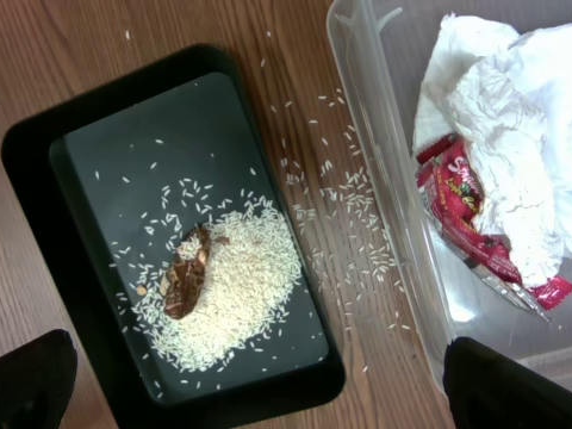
[INFO] the surface at (135, 73) depth (centimeters): 25.7
[INFO] closer: the surface at (225, 339) or the surface at (462, 87): surface at (462, 87)
[INFO] the surface at (446, 50) z distance from camera (centimeters): 27.1
[INFO] range to the surface at (312, 324) (centimeters): 31.9
